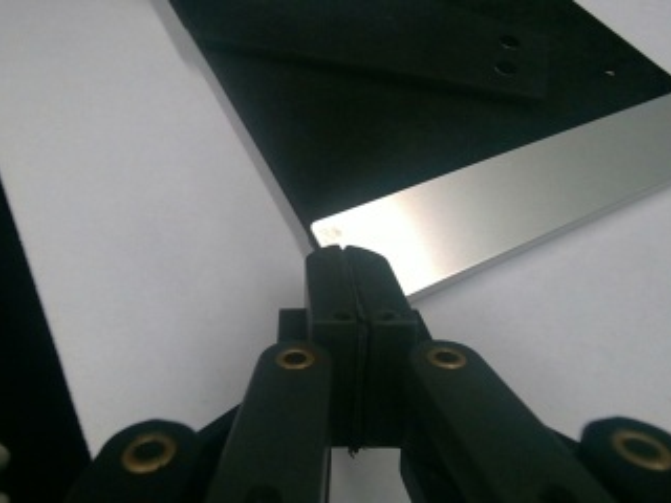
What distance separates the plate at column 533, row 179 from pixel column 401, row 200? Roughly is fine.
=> 5 cm
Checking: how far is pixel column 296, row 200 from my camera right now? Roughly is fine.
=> 12 cm
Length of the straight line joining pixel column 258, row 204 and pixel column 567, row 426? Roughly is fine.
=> 9 cm
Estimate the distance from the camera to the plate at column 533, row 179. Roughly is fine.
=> 14 cm
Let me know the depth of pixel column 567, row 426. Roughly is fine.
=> 10 cm
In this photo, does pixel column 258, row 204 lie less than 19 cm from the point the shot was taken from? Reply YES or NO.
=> YES
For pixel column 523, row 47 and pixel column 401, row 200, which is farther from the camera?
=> Pixel column 523, row 47
